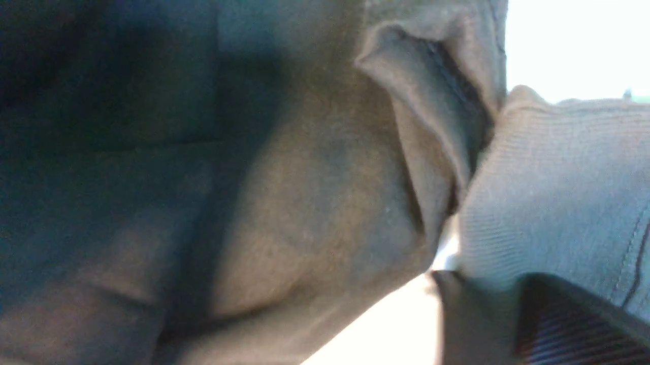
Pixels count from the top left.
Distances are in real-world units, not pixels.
The distance of the spot at pixel <196, 97> from the spot at pixel <456, 72> is about 0.06 metres.
The spot at pixel <588, 65> sits 0.11 metres from the camera.
The estimated depth of the spot at pixel <144, 215> from the camera is 0.10 metres.
From the lens, the spot at pixel <472, 333> is about 0.09 metres away.
The distance from the spot at pixel <458, 307> to the spot at pixel <588, 65> is 0.07 metres.
From the lens, the spot at pixel <456, 72> is about 0.11 metres away.
Measured point to point, the spot at pixel <144, 215> and the spot at pixel <255, 144> are 0.03 metres apart.
Seen from the camera, the spot at pixel <255, 144> lies at a depth of 0.11 metres.
